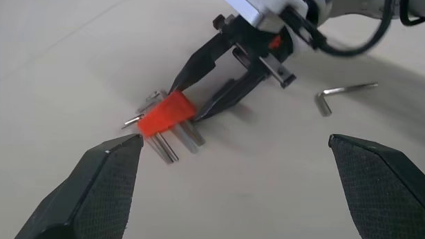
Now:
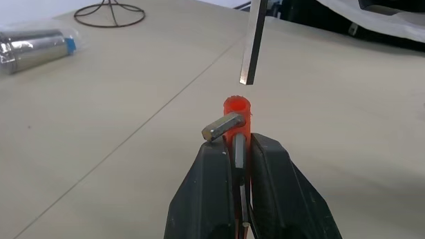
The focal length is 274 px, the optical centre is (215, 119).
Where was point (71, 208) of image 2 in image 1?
[83, 47]
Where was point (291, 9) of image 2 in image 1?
out of view
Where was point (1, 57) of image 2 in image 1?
out of view
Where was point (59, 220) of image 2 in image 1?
[74, 54]
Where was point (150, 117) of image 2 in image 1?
out of view
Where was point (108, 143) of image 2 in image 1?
[117, 1]
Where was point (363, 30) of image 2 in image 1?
out of view
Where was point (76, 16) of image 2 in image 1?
out of view
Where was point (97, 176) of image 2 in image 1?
[106, 26]
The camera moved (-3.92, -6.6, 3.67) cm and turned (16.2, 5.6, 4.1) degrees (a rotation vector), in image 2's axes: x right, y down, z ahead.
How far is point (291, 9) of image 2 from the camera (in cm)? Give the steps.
Same point in image 1: out of view, so can't triangulate
Estimated depth ≈ 75.0 cm
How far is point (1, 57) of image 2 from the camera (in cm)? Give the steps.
Same point in image 1: out of view, so can't triangulate
Estimated depth ≈ 40.0 cm
